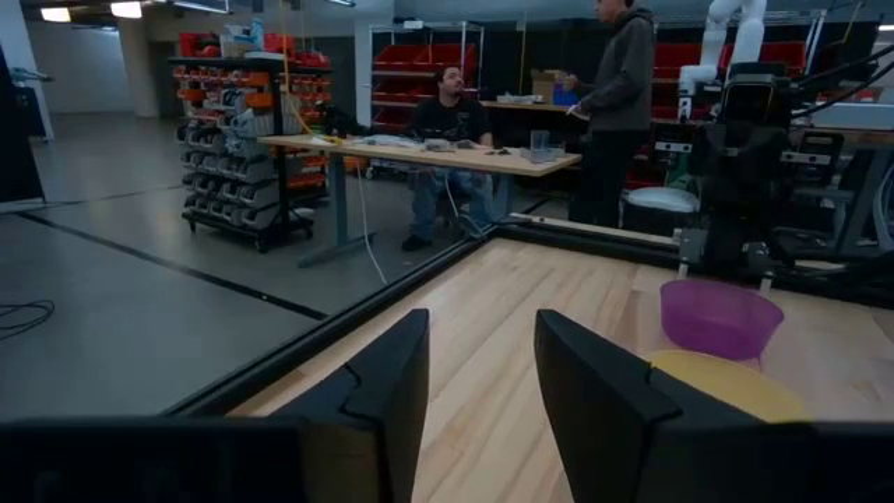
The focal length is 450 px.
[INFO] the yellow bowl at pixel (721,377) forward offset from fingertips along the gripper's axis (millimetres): 219
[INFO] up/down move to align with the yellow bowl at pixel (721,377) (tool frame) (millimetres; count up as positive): -166
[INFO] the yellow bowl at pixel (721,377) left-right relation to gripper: right
